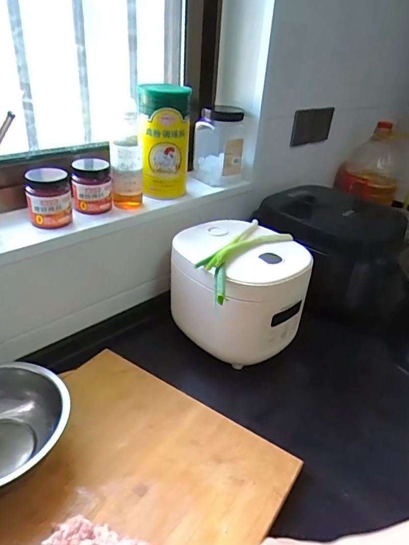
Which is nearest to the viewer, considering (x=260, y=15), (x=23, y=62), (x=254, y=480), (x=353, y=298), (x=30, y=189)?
(x=254, y=480)

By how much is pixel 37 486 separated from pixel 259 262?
1.464 feet

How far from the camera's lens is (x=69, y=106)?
0.977 m

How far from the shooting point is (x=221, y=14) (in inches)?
33.14

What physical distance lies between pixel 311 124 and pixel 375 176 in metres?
0.268

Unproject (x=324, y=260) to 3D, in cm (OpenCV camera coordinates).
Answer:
(23.8, -2.4, 80.5)

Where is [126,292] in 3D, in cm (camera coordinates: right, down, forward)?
(-16.0, 4.1, 82.6)

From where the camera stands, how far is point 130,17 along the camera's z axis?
0.840 meters

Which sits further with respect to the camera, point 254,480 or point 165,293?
point 165,293

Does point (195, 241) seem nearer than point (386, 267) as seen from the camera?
Yes

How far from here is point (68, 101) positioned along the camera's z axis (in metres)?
0.967

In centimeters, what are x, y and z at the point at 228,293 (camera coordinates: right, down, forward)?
(3.8, 3.2, 63.7)

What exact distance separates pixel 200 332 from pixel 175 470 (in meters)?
0.239

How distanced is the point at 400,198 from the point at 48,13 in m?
1.234

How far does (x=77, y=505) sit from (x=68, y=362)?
1.095 ft

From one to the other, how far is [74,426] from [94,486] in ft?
0.315

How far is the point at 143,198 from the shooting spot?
2.597 feet

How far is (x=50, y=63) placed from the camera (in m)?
0.898

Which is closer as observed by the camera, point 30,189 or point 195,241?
point 30,189

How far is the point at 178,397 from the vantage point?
0.644 m

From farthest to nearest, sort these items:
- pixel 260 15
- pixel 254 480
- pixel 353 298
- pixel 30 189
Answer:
pixel 353 298, pixel 260 15, pixel 30 189, pixel 254 480

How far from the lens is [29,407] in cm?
58.3

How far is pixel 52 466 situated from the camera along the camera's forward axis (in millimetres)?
539
